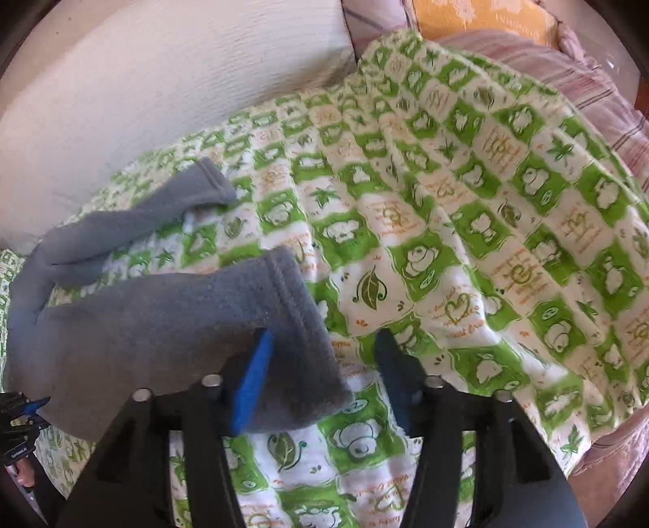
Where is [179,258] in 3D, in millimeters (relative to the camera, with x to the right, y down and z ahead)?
(-127, -9, 195)

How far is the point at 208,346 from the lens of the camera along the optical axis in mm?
128

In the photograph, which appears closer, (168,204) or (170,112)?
(168,204)

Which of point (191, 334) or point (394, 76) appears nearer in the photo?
point (191, 334)

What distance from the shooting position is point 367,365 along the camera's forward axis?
0.13 metres

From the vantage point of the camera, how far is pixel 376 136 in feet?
0.76

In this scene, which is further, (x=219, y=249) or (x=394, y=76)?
(x=394, y=76)

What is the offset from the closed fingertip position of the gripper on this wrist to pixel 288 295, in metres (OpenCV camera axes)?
(-0.020, -0.022, 0.002)

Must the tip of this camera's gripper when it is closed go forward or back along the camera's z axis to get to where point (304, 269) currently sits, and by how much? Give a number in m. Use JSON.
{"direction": "forward", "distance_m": 0.036}

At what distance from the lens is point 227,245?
191mm

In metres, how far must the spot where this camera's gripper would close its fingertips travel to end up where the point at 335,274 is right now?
0.05

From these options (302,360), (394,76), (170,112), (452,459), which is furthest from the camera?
(170,112)

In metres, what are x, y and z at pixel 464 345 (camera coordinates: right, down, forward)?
(0.069, 0.038, 0.104)

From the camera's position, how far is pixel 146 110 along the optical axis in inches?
12.79

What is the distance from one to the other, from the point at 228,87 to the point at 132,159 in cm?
26.5

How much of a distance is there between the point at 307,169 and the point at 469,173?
15.1 cm

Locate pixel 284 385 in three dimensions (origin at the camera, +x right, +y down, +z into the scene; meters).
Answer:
(-0.020, 0.059, 0.116)

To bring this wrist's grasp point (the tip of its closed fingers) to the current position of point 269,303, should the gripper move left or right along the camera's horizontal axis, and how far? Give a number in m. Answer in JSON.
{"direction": "left", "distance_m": 0.030}

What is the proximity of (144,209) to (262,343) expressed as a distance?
21.8 centimetres

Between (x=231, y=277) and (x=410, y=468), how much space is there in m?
0.14

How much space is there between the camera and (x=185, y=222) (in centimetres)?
21.6

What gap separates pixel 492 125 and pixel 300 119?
22.3 centimetres

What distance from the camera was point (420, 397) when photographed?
7.2cm

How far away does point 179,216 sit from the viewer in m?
0.22

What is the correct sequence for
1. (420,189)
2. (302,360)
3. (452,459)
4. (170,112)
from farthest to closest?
(170,112) > (420,189) > (302,360) > (452,459)

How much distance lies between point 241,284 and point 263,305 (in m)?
0.02

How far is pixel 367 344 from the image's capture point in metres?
0.13
